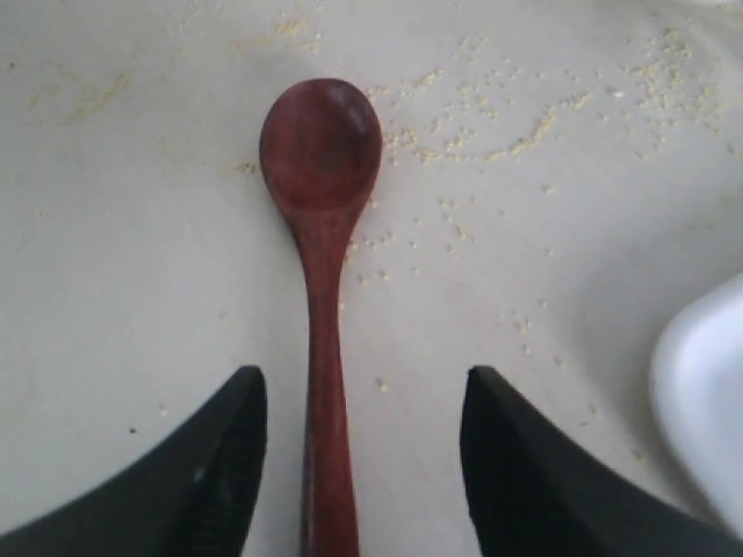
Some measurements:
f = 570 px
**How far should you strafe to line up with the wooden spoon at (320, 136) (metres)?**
left 0.015 metres

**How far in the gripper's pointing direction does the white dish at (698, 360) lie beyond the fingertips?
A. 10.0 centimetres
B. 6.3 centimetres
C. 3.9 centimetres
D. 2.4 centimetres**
C

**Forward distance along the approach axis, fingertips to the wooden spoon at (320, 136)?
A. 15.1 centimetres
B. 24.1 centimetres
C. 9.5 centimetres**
C

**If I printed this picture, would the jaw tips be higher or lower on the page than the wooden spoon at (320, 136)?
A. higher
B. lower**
B

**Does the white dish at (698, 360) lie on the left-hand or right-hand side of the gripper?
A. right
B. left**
A

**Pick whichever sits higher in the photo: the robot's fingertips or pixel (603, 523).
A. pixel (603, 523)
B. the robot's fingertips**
B

